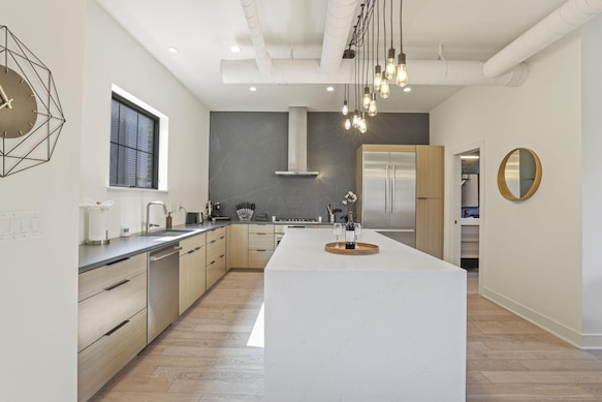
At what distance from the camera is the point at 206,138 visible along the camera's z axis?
5777 millimetres

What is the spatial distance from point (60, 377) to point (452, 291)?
2012 millimetres

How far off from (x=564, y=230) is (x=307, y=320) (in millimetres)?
2702

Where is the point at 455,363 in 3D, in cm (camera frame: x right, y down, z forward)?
(82, 86, 167)

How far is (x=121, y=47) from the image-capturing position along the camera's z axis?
120 inches

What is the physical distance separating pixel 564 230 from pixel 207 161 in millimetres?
5174

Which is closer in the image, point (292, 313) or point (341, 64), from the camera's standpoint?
point (292, 313)

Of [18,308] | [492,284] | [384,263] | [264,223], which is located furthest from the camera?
[264,223]

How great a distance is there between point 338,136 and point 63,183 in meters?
4.91

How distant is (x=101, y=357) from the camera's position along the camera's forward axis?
190 cm

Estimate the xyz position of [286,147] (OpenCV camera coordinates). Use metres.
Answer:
(-0.28, -1.01, 5.94)

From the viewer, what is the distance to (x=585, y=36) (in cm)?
277

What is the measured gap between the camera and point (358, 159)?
566cm

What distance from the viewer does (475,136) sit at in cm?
436

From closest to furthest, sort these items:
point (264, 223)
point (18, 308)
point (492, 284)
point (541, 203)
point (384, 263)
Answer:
point (18, 308) < point (384, 263) < point (541, 203) < point (492, 284) < point (264, 223)

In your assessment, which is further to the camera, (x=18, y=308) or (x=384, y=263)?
(x=384, y=263)

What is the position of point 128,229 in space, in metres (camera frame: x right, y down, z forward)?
(-1.75, 0.29, 3.16)

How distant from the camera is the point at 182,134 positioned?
468 cm

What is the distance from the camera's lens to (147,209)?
3535 mm

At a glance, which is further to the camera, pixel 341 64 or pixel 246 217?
pixel 246 217

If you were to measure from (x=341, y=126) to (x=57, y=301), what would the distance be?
519cm

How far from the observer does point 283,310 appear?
1658 mm

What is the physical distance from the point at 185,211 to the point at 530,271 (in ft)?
14.6
